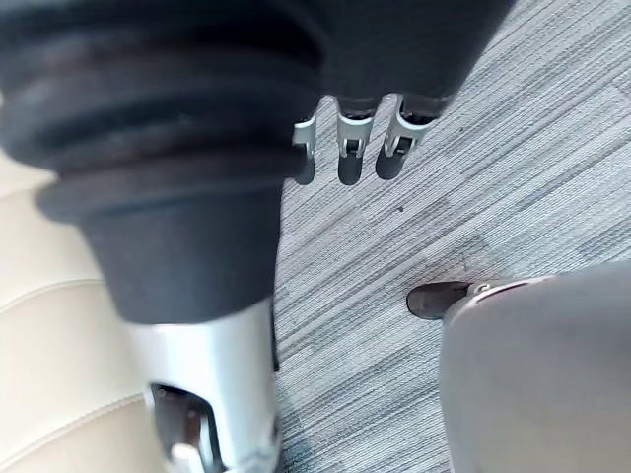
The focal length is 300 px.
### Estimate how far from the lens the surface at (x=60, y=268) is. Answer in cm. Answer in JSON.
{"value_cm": 44.8}

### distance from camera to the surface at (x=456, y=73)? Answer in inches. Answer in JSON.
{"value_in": 2.9}

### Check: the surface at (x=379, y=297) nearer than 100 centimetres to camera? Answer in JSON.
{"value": true}

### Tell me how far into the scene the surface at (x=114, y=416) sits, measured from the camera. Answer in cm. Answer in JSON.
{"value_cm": 37.1}

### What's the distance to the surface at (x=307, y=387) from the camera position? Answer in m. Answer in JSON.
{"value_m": 0.623}

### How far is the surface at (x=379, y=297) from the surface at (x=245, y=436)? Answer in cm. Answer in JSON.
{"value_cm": 54.8}

